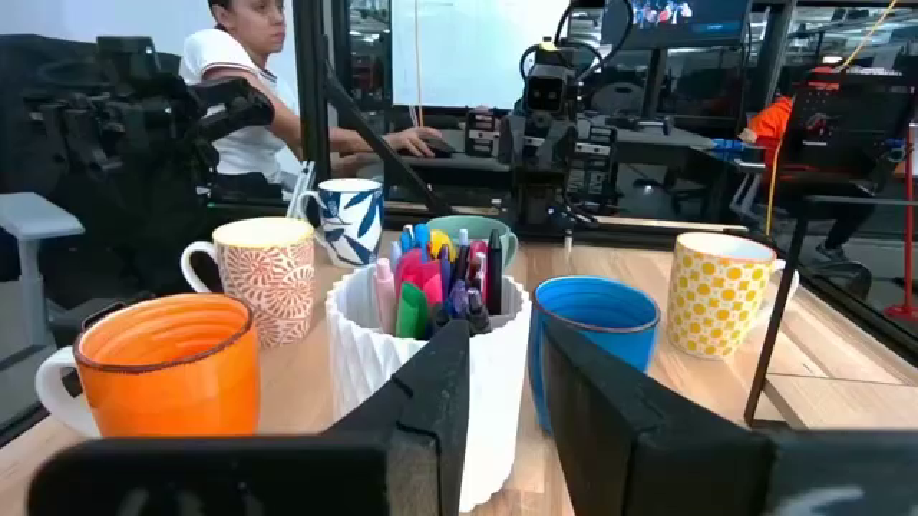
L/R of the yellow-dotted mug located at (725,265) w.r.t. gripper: right
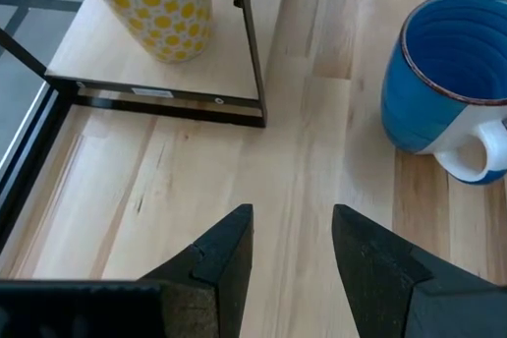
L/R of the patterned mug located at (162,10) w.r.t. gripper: left
